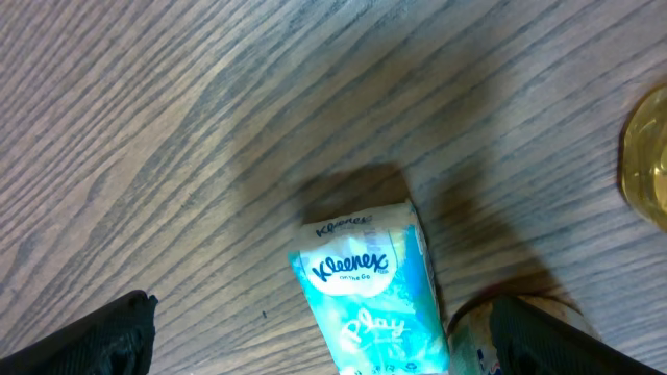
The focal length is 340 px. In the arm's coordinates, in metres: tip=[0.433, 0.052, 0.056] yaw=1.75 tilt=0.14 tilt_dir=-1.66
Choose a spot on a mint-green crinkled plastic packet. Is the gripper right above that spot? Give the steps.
Mint-green crinkled plastic packet: pixel (360, 256)
Where the gripper would land: (343, 240)
Offset right in the image ~ 0.006 m
Offset up in the image ~ -0.005 m
Image right, in the arm's axes = (cos(yaw), sin(yaw)) = (cos(1.75), sin(1.75)) = (-0.178, 0.984)
Image up, in the arm's axes = (-sin(yaw), cos(yaw)) = (-0.984, -0.178)
Move = offset right * image right + offset up * image up = 0.006 * (-0.178, 0.984) + (-0.005) * (-0.984, -0.178) = (0.004, 0.007) m
New position = tip + move = (0.433, 0.052) + (0.004, 0.007) = (0.437, 0.059) m
Length of the move = sqrt(0.004**2 + 0.007**2) = 0.008 m
Lined up (within 0.02 m)? 0.008 < 0.02, so yes
